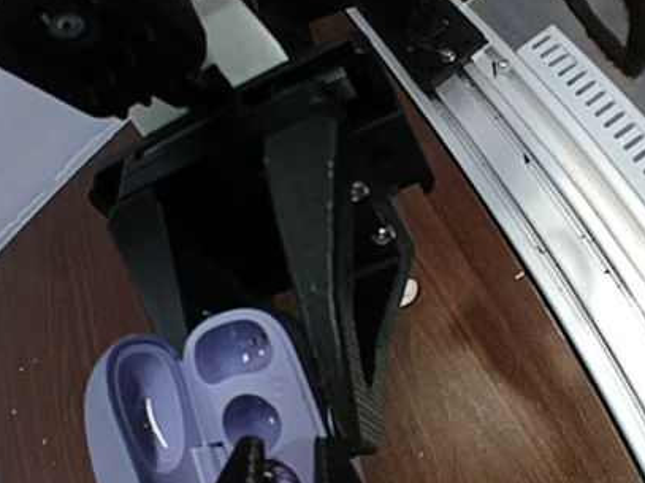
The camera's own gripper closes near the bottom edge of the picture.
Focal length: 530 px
Would lining up on the purple case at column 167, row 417 mean heading right? (yes/no)
No
How far must you still advance to be level with the purple case, in centimetres?
1.1 centimetres
